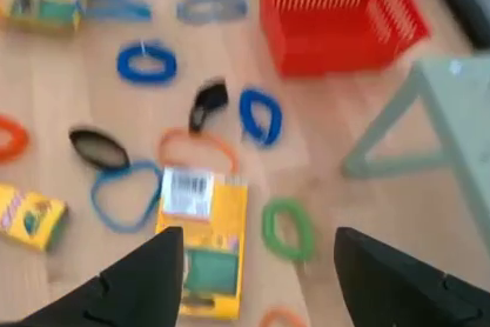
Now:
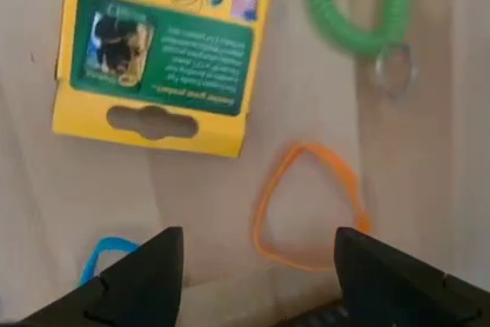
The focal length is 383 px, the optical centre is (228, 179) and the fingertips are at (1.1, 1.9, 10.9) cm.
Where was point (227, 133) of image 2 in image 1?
[230, 306]
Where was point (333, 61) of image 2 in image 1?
[282, 266]
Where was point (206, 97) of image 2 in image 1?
[218, 288]
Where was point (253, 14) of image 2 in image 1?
[237, 247]
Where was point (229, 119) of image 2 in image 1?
[231, 300]
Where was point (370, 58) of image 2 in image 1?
[301, 261]
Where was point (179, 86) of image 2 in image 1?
[205, 284]
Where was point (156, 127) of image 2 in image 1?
[195, 305]
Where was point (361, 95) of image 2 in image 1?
[301, 282]
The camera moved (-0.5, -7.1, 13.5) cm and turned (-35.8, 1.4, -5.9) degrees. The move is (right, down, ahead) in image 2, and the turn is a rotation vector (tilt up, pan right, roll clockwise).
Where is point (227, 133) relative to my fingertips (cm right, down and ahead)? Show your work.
Match in image 1: (230, 306)
Lens distortion: small
With the camera's turn undone = (230, 306) rotated by (35.8, -1.4, 5.9) degrees = (220, 58)
Parallax in y = 58 - 133 = -75 px
Pixels from centre = 58 - 179 = -121 px
Depth = (focal length × move down - pixels from centre × move ahead) / parallax = (383 × (-7.1) - (-121) × 13.5) / (-75) = (-2719.3 - (-1633.5)) / (-75) = -1085.8 / (-75) = 14.5 cm
Right of the camera = (x - centre x) × depth / focal length = (227 - 228) × 14.5 / 383 = 0.0 cm
Down from the camera = (y - centre y) × depth / focal length = (133 - 179) × 14.5 / 383 = -1.7 cm
Offset = (right, down, depth) - fingertips = (0.0, -1.7, 14.5) - (1.1, 1.9, 10.9) = (-1.1, -3.6, 3.6) cm
Between the fingers? no
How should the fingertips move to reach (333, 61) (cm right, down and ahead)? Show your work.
Match in image 1: (282, 266)
Lens distortion: small
With the camera's turn undone = (282, 266) rotated by (35.8, -1.4, 5.9) degrees = (278, 22)
Parallax in x = 278 - 333 = -55 px
Pixels from centre = 278 - 228 = 50 px
Depth = (focal length × move right - pixels from centre × move ahead) / parallax = (383 × (-0.5) - 50 × 13.5) / (-55) = (-191.5 - 675) / (-55) = -866.5 / (-55) = 15.8 cm
Right of the camera = (x - centre x) × depth / focal length = (333 - 228) × 15.8 / 383 = 4.3 cm
Down from the camera = (y - centre y) × depth / focal length = (61 - 179) × 15.8 / 383 = -4.9 cm
Offset = (right, down, depth) - fingertips = (4.3, -4.9, 15.8) - (1.1, 1.9, 10.9) = (3.2, -6.8, 4.9) cm
Between the fingers? no
